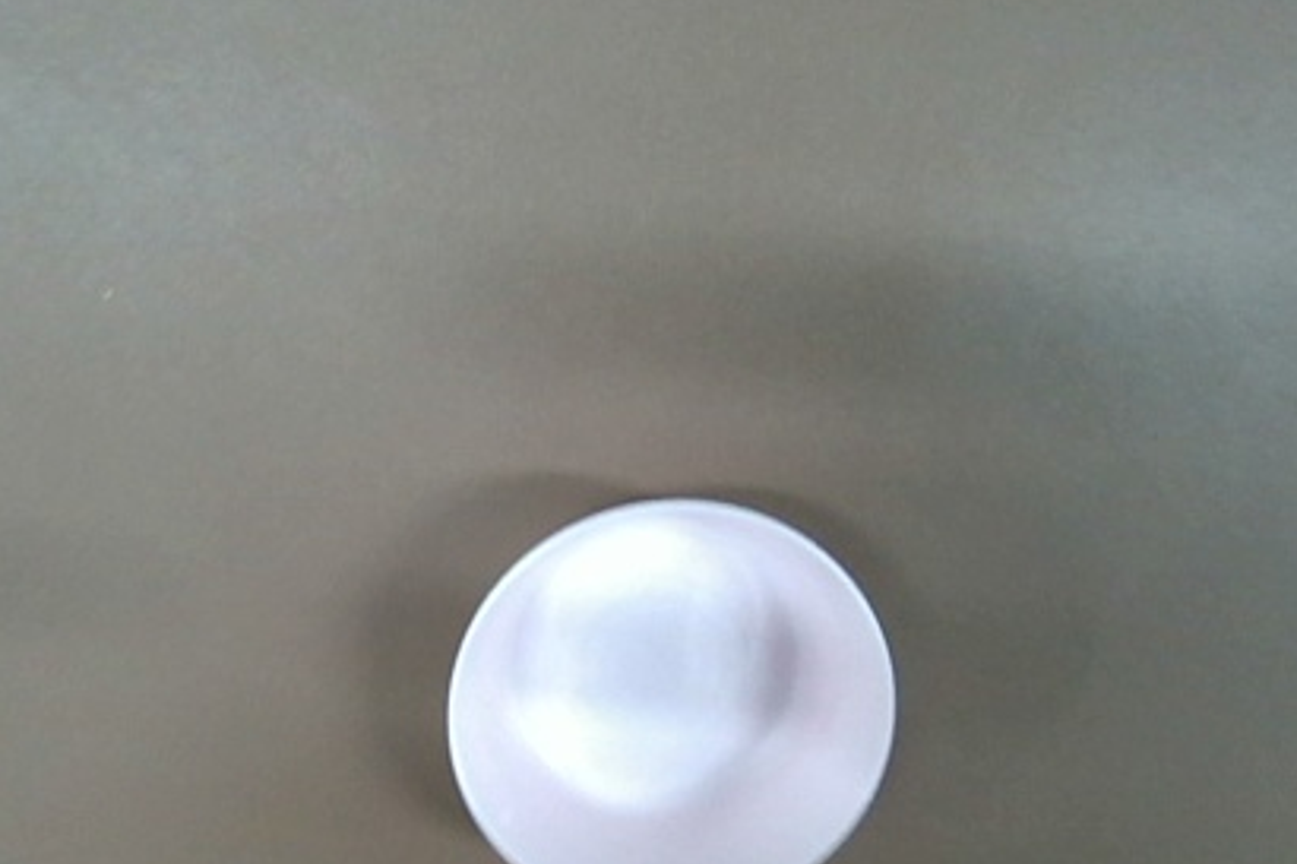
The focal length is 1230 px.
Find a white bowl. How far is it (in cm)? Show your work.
Pixel: (672, 682)
Edges: (450, 712), (893, 712)
Size in pixels = 893 − 450 = 443 px
Physical size ≈ 11.8 cm
Distance from the camera = focal length × physical size / size in pixels = 1230 × 11.8 / 443 = 32.8 cm
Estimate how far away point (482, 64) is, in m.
0.317
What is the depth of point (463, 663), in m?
0.321
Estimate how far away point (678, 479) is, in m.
0.348
